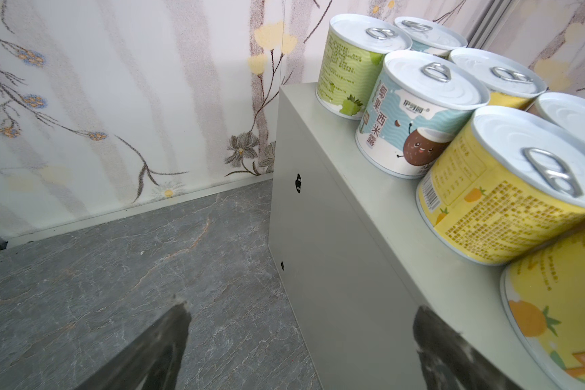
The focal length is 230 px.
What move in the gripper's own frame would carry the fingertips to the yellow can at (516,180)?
Looks like 10.5 cm to the right, 4.1 cm up and 3.4 cm forward.
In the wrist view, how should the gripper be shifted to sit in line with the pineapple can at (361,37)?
Go 5.4 cm to the right and 10.6 cm up.
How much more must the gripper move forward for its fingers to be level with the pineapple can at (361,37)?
That'd be 15.8 cm.
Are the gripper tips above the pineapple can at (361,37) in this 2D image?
No.
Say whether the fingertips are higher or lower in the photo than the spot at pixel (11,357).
The fingertips are higher in the photo.
